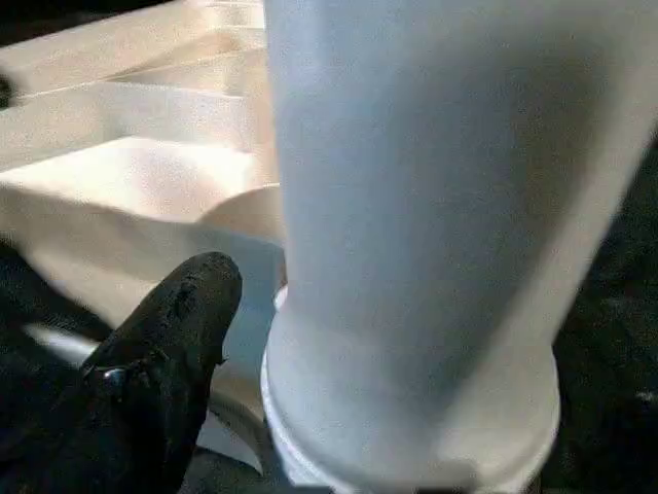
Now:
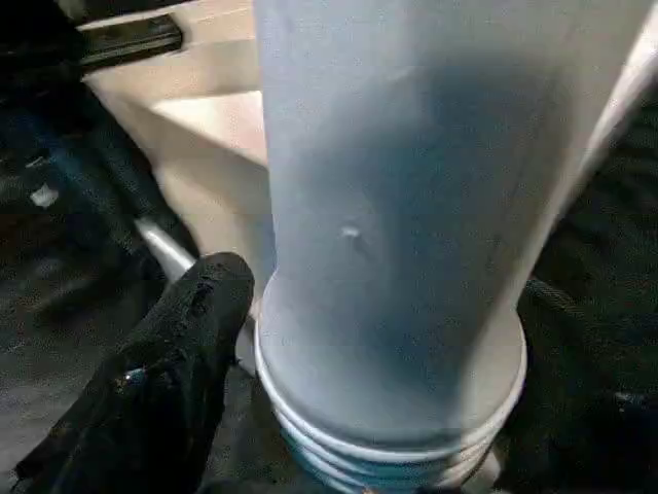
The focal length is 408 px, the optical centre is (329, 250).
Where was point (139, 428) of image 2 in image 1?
on the gripper
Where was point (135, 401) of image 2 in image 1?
on the gripper
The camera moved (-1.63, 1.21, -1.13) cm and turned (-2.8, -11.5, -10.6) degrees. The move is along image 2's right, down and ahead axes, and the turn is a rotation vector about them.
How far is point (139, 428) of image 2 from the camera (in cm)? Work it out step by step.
In image 1: it moves with the camera, so can't triangulate
Depth by eye ~ 5.8 cm
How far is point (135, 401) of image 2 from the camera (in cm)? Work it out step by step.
In image 1: it moves with the camera, so can't triangulate
Depth by eye ~ 5.8 cm
